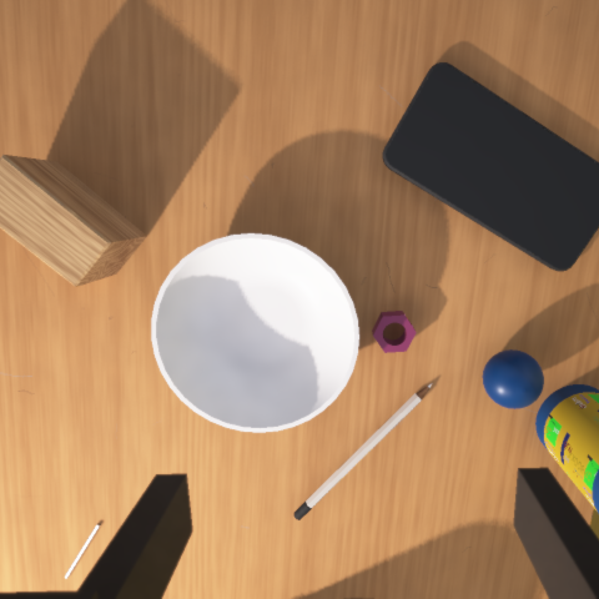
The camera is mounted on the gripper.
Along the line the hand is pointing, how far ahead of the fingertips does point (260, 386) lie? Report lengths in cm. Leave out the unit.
19.7

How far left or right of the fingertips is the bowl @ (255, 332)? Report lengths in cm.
6.7 left

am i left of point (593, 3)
yes

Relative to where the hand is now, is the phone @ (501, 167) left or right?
right

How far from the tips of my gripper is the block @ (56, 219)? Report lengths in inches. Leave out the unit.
9.3

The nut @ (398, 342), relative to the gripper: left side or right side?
right

